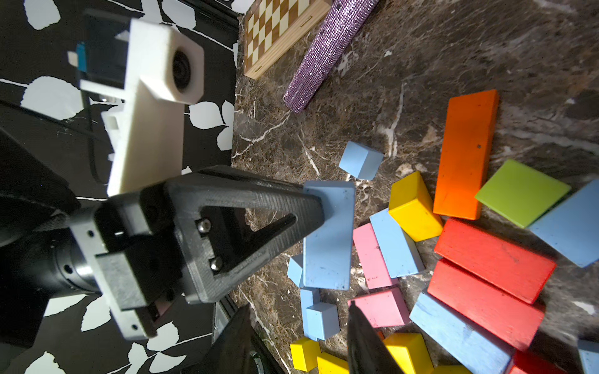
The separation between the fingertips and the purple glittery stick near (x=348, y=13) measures 27.8 centimeters.
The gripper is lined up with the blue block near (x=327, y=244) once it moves 1.5 centimeters right and 1.6 centimeters up.
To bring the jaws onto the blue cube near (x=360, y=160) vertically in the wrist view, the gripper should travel 1.7 centimeters up.
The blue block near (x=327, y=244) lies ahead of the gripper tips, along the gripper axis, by 2.4 centimeters.
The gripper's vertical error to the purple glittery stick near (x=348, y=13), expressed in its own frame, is 15.0 centimeters up.
